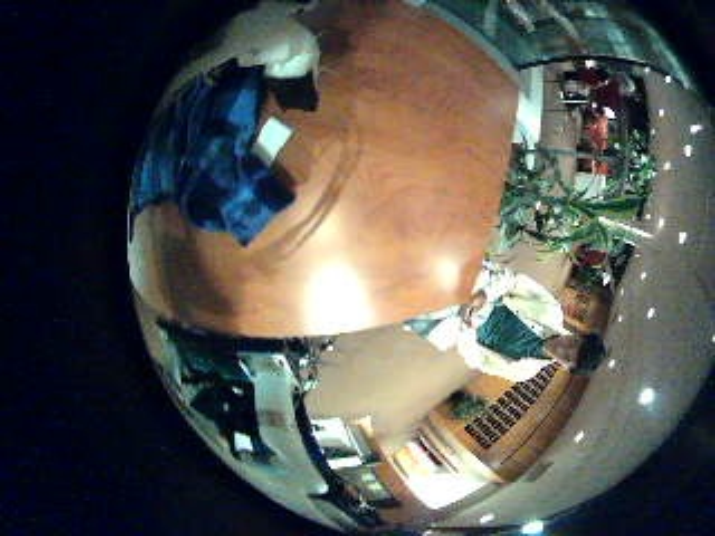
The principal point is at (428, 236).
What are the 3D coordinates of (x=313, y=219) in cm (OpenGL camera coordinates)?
(-14.6, 2.0, -18.7)

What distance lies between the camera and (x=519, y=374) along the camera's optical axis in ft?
1.959

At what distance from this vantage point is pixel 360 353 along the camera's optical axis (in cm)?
122.9

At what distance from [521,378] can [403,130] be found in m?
1.047

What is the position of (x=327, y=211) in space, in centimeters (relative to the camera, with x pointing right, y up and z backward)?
(-13.0, 3.2, -19.4)

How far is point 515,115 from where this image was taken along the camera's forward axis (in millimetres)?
325

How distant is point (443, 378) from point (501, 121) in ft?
11.178

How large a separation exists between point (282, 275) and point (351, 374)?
1764 mm

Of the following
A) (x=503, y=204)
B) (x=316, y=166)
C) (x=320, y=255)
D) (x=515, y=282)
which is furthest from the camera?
(x=515, y=282)

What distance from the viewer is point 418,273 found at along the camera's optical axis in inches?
12.19

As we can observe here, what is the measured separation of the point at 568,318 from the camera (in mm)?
4681

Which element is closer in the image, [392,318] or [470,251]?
[392,318]

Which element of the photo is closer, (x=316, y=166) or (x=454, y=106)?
(x=316, y=166)

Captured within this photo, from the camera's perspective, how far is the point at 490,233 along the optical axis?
395 millimetres

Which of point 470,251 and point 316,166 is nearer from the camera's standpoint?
point 316,166

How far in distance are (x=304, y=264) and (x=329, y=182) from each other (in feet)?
0.380

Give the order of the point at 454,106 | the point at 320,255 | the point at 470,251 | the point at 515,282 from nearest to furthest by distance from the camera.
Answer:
the point at 320,255 → the point at 454,106 → the point at 470,251 → the point at 515,282

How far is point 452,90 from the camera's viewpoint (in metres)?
0.228

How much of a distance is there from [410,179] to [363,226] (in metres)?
0.097

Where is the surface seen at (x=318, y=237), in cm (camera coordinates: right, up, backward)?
(-14.5, -0.3, -19.6)

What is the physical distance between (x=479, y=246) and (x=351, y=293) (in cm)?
28.8

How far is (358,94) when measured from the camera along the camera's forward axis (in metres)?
0.164

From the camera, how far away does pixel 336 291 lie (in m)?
0.230
